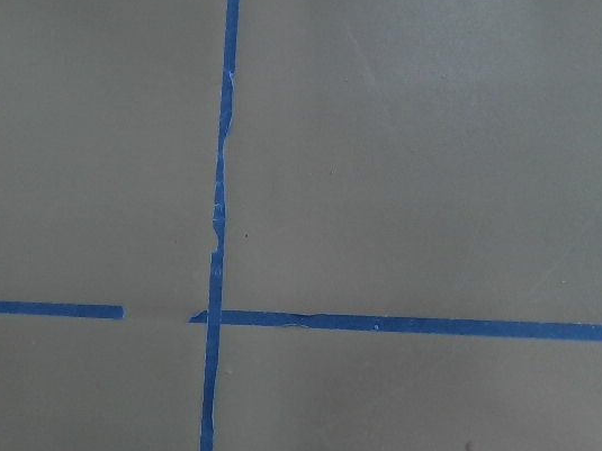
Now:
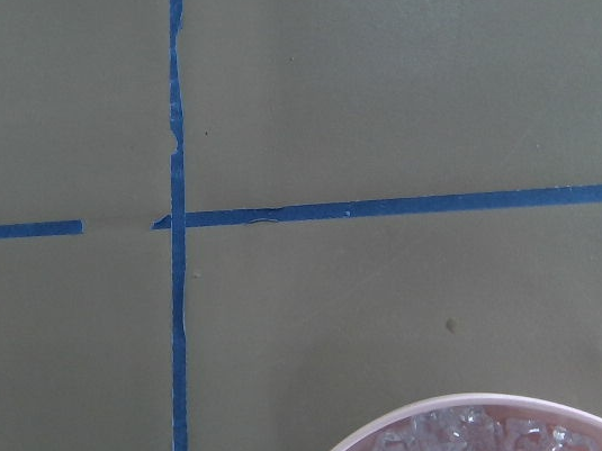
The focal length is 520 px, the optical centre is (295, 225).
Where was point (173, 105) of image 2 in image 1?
[217, 205]
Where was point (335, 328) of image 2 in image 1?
[358, 438]
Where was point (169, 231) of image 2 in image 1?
[205, 325]
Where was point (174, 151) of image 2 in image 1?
[215, 249]
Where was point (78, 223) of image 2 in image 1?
[120, 309]
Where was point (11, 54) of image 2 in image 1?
[69, 142]
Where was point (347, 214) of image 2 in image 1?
[375, 327]
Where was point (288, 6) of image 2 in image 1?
[331, 123]
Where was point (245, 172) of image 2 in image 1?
[281, 277]
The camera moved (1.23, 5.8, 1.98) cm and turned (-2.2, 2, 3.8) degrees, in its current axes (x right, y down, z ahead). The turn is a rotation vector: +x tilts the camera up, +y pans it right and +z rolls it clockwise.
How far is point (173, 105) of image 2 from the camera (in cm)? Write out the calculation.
Match in image 1: (217, 205)
Lens distortion: small
With the camera's turn undone = (217, 205) rotated by (2.2, -2, -3.8) degrees = (196, 191)
Parallax in y = 191 − 105 = 86 px
Pixels from centre = 191 − 225 = -34 px
Depth = (focal length × move down − pixels from centre × move ahead) / parallax = (520 × 5.8 − (-34) × 1.98) / 86 = (3016 − (-67.32)) / 86 = 3083.32 / 86 = 35.9 cm
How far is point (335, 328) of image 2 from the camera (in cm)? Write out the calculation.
Match in image 1: (358, 438)
Lens distortion: small
With the camera's turn undone = (358, 438) rotated by (2.2, -2, -3.8) degrees = (352, 410)
Parallax in y = 410 − 328 = 82 px
Pixels from centre = 410 − 225 = 185 px
Depth = (focal length × move down − pixels from centre × move ahead) / parallax = (520 × 5.8 − 185 × 1.98) / 82 = (3016 − 366.3) / 82 = 2649.7 / 82 = 32.3 cm
